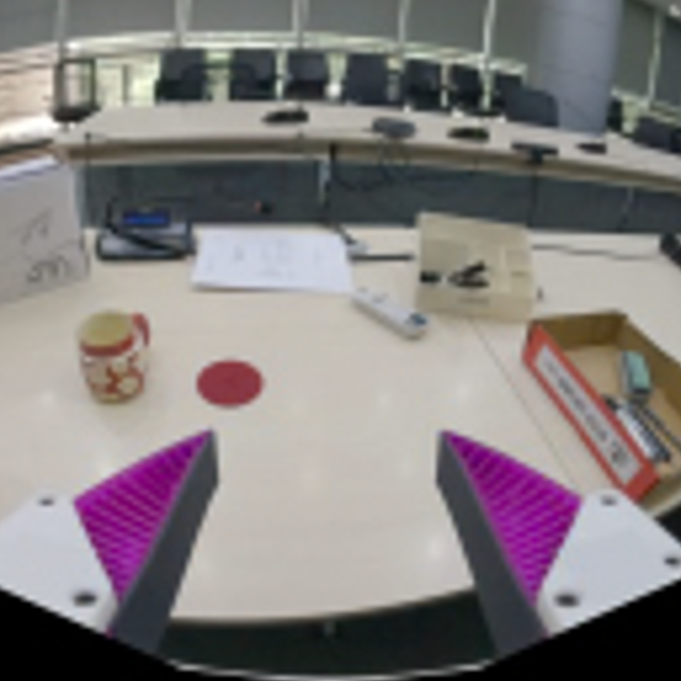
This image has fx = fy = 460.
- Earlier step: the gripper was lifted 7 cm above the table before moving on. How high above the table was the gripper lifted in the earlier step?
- The gripper was lifted 7 cm above the table.
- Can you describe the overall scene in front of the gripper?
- The gripper faces a pale table in what looks like a meeting room, with various items spread over the tabletop. Behind it are another long table and a row of dark chairs.
- Depth of the open cardboard box near <630, 401> from the viewer?
- From the lens, the open cardboard box near <630, 401> is about 0.623 metres away.
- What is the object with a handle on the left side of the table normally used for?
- Holding drinks
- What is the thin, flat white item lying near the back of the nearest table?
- It is paper with some faint printing on it.
- What's the depth of the spot at pixel <476, 39> in this frame?
- The spot at pixel <476, 39> is at a depth of 5.216 metres.
- Now determine: the wide white table near <348, 444> or the spot at pixel <651, 39>, which is farther from the camera?
- From the camera's viewpoint, the farther of the wide white table near <348, 444> and the spot at pixel <651, 39> is the spot at pixel <651, 39>.
